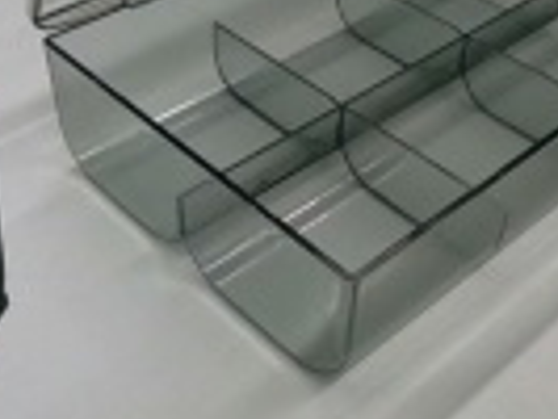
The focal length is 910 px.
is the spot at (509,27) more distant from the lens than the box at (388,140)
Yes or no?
Yes.
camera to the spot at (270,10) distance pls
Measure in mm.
317
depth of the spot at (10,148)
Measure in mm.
293
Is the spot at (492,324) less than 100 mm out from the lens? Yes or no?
No.
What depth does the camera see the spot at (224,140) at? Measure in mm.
297
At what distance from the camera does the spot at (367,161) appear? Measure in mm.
276
